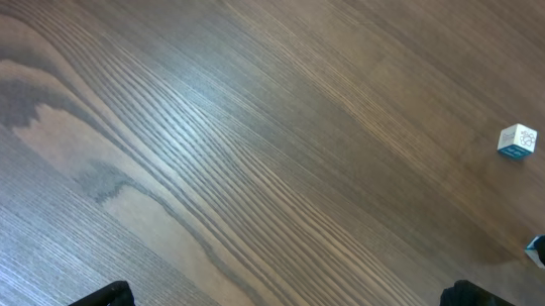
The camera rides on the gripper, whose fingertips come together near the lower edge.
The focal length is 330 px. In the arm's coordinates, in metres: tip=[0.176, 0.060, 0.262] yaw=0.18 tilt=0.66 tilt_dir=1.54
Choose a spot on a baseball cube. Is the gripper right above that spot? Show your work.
Baseball cube: at (518, 137)
Where the gripper would land: (253, 257)
Offset right in the image ~ 0.330 m
Offset up in the image ~ 0.149 m
Image right, in the arm's axes = (cos(yaw), sin(yaw)) = (cos(0.18), sin(0.18)) = (0.984, 0.179)
Image up, in the arm's axes = (-sin(yaw), cos(yaw)) = (-0.179, 0.984)
Move = offset right * image right + offset up * image up = 0.330 * (0.984, 0.179) + 0.149 * (-0.179, 0.984) = (0.298, 0.206) m
Target = tip + move = (0.176, 0.060) + (0.298, 0.206) = (0.474, 0.266) m
Length of the move = sqrt(0.298**2 + 0.206**2) = 0.362 m
Lined up (within 0.02 m)? 0.362 >= 0.02, so no
